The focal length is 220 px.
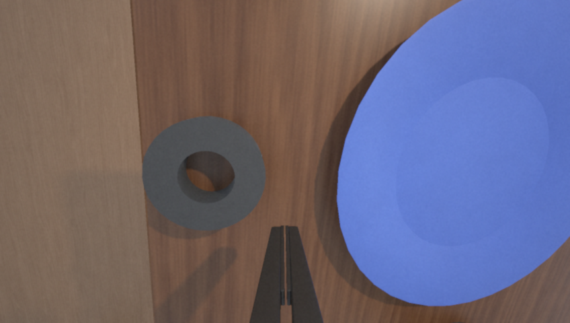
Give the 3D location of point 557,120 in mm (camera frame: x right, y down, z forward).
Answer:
(217, -32, 176)

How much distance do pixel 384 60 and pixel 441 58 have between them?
3.4cm

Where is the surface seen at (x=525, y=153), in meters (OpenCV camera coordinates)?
(0.198, -0.006, 0.181)

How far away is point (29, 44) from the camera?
651mm

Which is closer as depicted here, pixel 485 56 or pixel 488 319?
pixel 485 56

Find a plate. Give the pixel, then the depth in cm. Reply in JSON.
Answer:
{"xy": [462, 154], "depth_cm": 17.1}

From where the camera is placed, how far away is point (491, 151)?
175 mm

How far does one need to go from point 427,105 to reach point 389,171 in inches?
2.08

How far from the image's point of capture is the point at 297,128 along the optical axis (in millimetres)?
149

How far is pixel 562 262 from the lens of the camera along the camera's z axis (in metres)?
0.231

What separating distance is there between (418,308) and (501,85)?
20.6 cm

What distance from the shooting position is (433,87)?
0.488ft

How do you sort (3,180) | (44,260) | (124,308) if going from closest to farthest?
(3,180)
(44,260)
(124,308)

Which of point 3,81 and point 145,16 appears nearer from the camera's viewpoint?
point 145,16

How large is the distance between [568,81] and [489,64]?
7.0 cm

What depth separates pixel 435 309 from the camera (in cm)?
21.7

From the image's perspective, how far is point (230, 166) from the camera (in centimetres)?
14.8

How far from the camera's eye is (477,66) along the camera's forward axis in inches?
5.96
